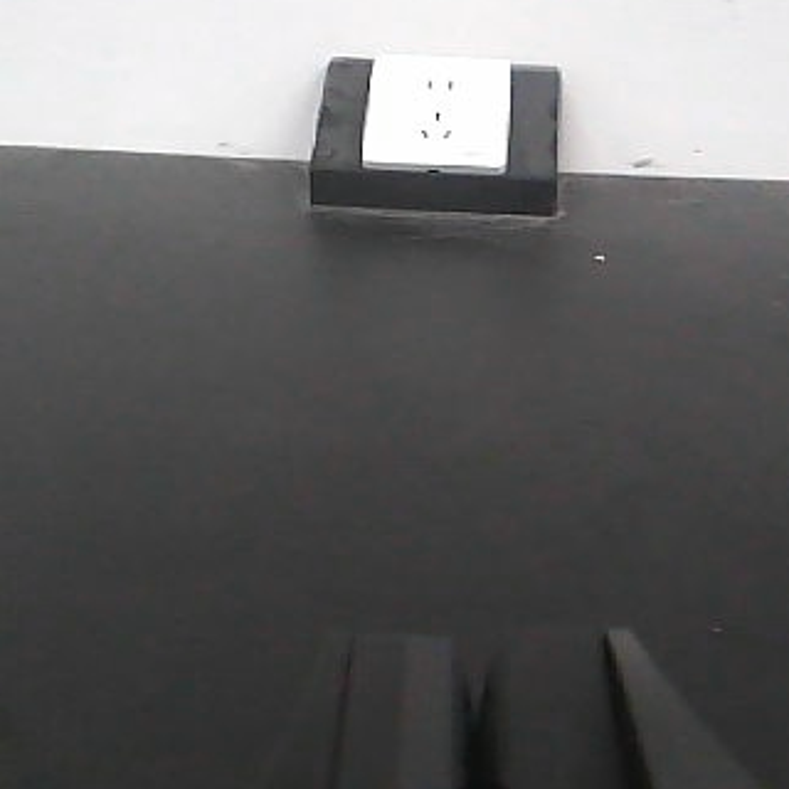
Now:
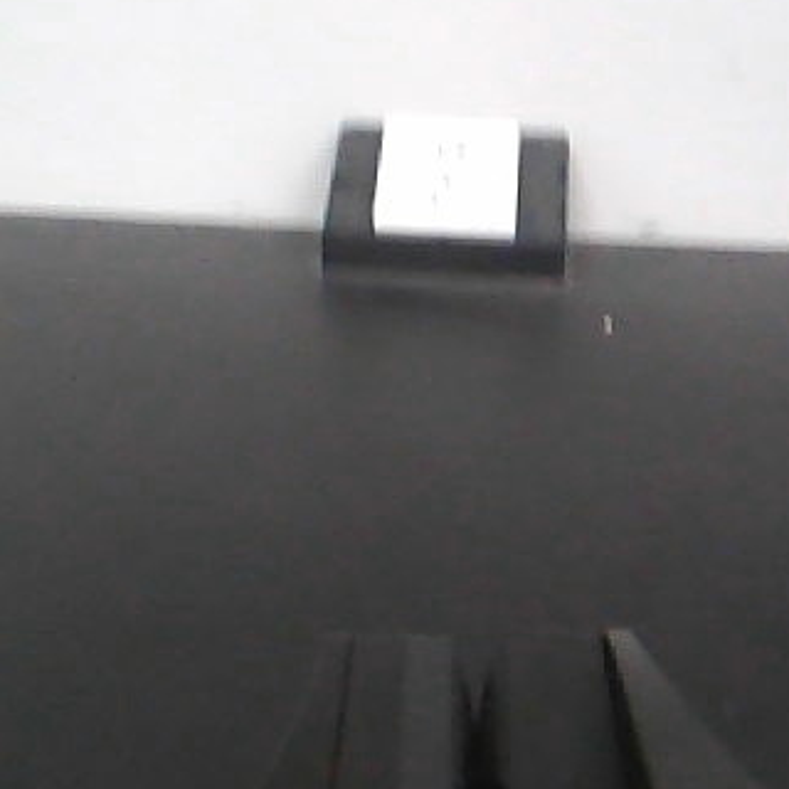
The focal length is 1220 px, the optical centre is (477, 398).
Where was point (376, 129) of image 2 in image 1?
[364, 64]
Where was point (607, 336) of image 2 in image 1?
[600, 271]
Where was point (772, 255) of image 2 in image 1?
[767, 188]
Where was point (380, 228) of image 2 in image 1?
[369, 162]
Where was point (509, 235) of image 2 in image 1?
[499, 169]
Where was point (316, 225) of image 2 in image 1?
[303, 158]
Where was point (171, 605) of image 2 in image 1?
[162, 541]
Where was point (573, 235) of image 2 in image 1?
[565, 168]
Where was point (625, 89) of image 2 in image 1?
[618, 19]
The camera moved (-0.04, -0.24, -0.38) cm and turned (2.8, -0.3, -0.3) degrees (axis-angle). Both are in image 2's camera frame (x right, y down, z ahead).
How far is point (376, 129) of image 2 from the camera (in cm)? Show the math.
Same point in image 1: (364, 64)
Lens distortion: small
Corrected for the turn = (364, 64) rotated by (-2.8, 0.3, 0.3) degrees = (373, 127)
Parallax in x = 373 - 376 = -3 px, too small to triangulate
Estimated depth ~ 78.3 cm
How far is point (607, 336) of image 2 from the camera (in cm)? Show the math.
Same point in image 1: (600, 271)
Lens distortion: small
Corrected for the turn = (600, 271) rotated by (-2.8, 0.3, 0.3) degrees = (606, 332)
Parallax in y = 332 - 336 = -4 px, too small to triangulate
Estimated depth ~ 66.7 cm
